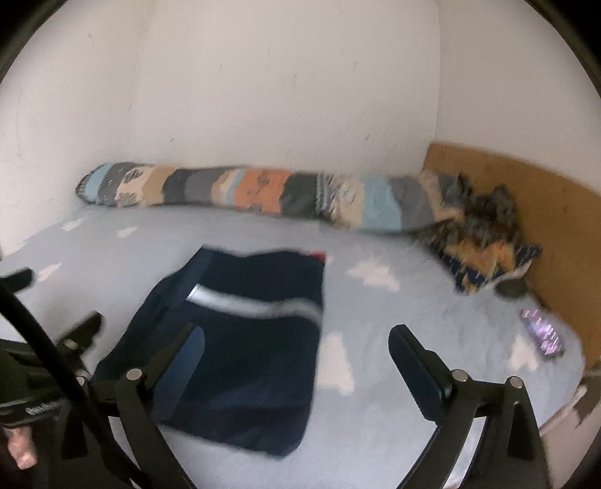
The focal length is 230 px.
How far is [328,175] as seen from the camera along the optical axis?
2.640ft

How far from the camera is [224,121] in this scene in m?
1.101

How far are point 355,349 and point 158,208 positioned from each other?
0.850 meters

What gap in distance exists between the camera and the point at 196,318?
11.26 inches

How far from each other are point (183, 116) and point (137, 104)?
0.404m

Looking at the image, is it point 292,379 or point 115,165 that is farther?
point 115,165

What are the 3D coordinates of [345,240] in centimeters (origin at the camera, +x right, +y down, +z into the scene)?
(14.5, -5.5, 67.4)

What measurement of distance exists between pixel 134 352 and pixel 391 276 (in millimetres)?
521

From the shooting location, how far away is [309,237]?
67.7 centimetres

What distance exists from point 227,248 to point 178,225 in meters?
0.237

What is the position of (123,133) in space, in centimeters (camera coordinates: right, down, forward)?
(-117.1, -84.7, 105.3)

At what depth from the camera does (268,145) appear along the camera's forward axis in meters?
1.183

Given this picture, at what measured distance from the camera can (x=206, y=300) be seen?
31.6cm

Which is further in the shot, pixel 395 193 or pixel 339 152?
pixel 339 152

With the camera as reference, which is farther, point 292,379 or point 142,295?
point 142,295

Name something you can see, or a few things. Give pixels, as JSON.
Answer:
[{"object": "brown headboard", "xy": [545, 210]}]

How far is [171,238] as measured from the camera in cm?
57.7

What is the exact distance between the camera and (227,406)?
18.4 centimetres
